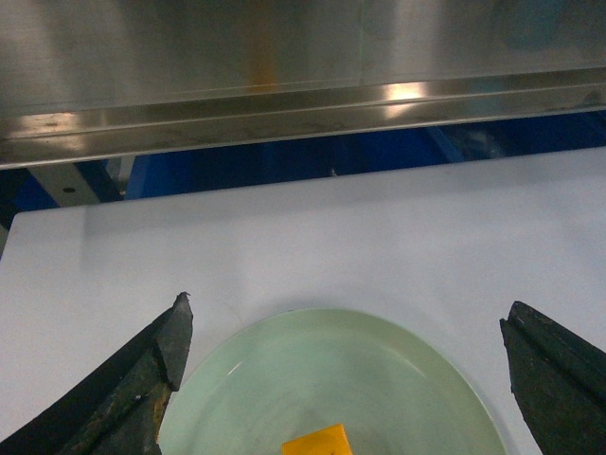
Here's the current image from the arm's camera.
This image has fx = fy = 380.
Query: Give me the direct distance from point [523, 230] to point [215, 75]. (in cm) Number only.
Result: 24.2
Query: Please determine whether point [463, 367] is closer to the camera than point [525, 247].
Result: yes
Query: Could you figure out which of point [523, 230] and point [348, 95] is farther away?
Result: point [523, 230]
Query: Camera-to-point [215, 75] range, in cm? Number only.
Result: 18.8
Query: Estimate the camera's range to point [575, 91]. (in cm) Number only.
Result: 24.3
Query: distance from camera to point [301, 245], in cm? Number only.
Result: 27.2
Query: Now find how far point [348, 95] is from point [301, 245]. (in cm) Number only.
Result: 10.6
